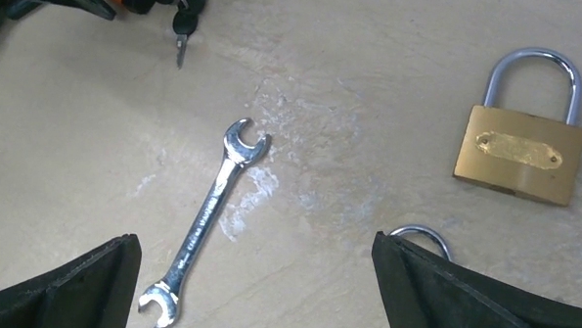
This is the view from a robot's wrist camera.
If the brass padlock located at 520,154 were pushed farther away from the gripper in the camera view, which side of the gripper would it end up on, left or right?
right
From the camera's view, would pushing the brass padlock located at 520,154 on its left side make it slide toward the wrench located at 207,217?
no
